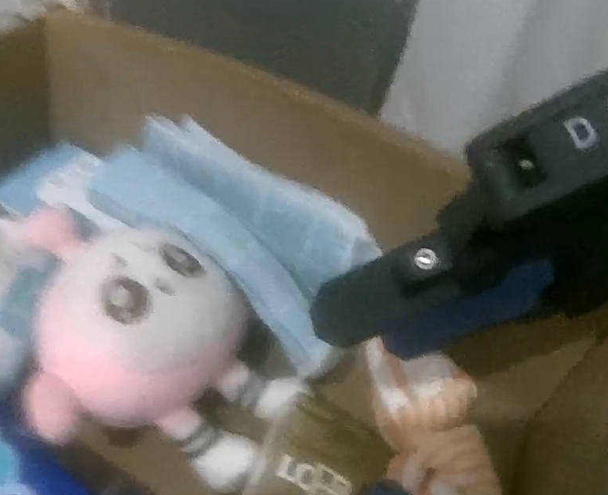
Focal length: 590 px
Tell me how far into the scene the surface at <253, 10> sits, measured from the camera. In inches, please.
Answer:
37.9 in
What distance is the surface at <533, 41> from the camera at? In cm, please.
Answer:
99.4 cm
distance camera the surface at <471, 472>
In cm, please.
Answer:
22.0 cm
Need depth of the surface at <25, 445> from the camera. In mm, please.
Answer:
197 mm
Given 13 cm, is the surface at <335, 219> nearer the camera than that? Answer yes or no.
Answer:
no
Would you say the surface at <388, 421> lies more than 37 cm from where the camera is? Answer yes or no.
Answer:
no
